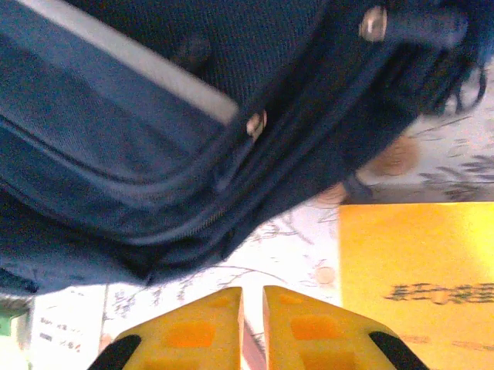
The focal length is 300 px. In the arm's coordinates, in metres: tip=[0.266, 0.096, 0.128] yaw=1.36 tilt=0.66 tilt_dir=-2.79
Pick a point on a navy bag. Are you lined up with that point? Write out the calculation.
Navy bag: pixel (137, 173)
Where the gripper would land, going straight down: (317, 254)
Offset right in the image ≈ -0.061 m
Offset up in the image ≈ 0.046 m
Image right, in the arm's axes = (cos(yaw), sin(yaw)) = (cos(1.36), sin(1.36)) = (0.209, 0.978)
Image up, in the arm's axes = (-sin(yaw), cos(yaw)) = (-0.978, 0.209)
Move = offset right * image right + offset up * image up = -0.061 * (0.209, 0.978) + 0.046 * (-0.978, 0.209) = (-0.058, -0.050) m
Goal = tip + move = (0.266, 0.096) + (-0.058, -0.050) = (0.208, 0.046) m
Distance to move = sqrt((-0.058)^2 + (-0.050)^2) = 0.077 m
Lined up (within 0.02 m)? 0.077 >= 0.02, so no
